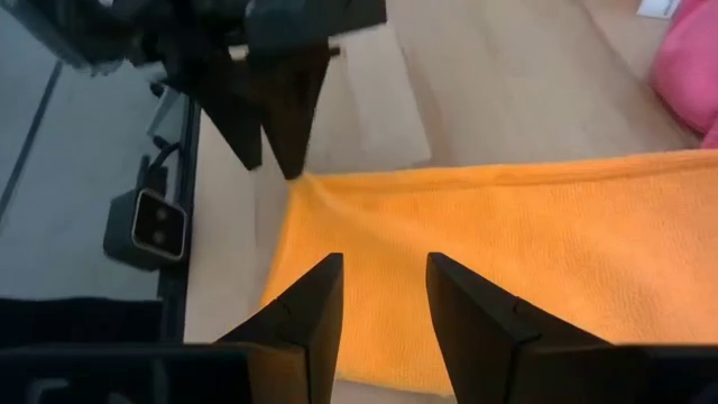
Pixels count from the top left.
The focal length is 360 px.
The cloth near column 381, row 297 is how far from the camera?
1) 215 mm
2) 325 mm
1
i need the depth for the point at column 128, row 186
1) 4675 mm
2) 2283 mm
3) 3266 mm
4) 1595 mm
4
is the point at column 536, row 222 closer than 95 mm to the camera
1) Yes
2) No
2
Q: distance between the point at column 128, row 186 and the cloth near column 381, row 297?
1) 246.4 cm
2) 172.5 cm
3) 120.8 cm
2
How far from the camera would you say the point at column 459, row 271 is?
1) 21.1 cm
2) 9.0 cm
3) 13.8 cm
2
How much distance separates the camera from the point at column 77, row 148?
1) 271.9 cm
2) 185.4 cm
2
